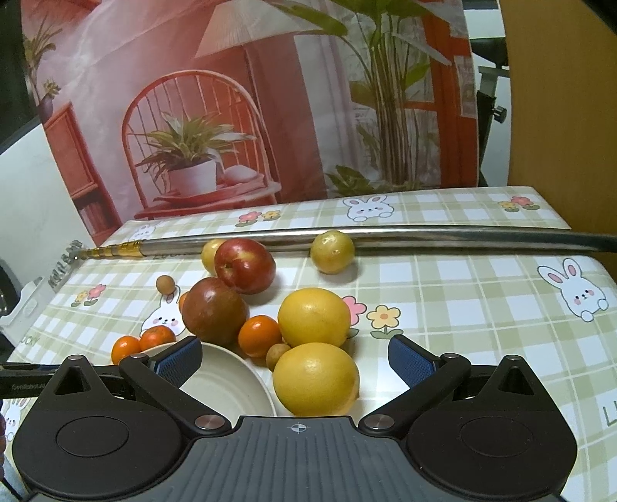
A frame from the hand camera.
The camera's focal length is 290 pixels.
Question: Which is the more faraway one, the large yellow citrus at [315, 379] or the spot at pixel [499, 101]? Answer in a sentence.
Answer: The more distant is the spot at pixel [499, 101].

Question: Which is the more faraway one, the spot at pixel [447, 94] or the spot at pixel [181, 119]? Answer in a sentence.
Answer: The more distant is the spot at pixel [181, 119].

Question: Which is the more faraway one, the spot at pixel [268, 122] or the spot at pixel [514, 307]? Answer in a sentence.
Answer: The more distant is the spot at pixel [268, 122].

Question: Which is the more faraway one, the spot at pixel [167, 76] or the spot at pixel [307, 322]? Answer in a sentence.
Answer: The more distant is the spot at pixel [167, 76].

